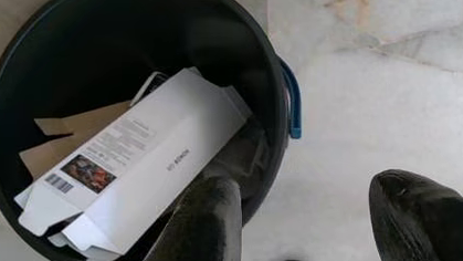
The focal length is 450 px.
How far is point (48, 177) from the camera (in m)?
0.45
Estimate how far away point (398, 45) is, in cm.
68.7
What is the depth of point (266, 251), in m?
0.67
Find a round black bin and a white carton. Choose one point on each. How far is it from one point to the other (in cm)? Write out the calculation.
Round black bin: at (54, 51), depth: about 47.6 cm
White carton: at (120, 180), depth: about 47.0 cm
Difference in the image plane: about 15.5 cm
Depth difference = 47.6 - 47.0 = 0.6 cm
Total distance = sqrt(difference in the image plane^2 + depth difference^2) = sqrt(15.5^2 + 0.6^2) = 15.5 cm
